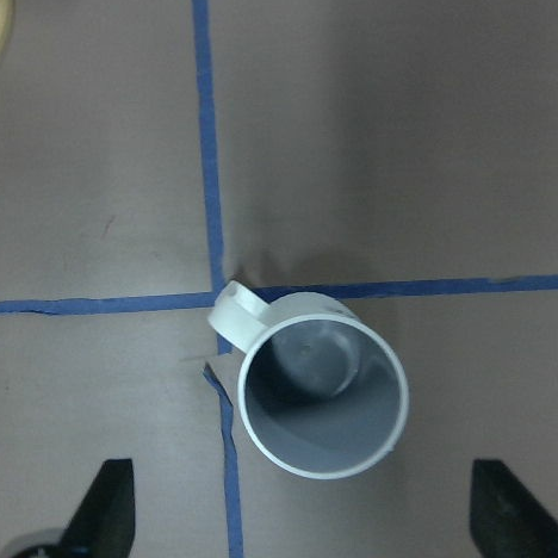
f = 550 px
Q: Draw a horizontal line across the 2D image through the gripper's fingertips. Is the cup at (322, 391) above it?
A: Yes.
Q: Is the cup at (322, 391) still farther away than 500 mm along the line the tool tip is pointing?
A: No.
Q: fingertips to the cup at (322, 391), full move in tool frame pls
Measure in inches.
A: 1.2 in to the right / 1.8 in down / 8.1 in forward.
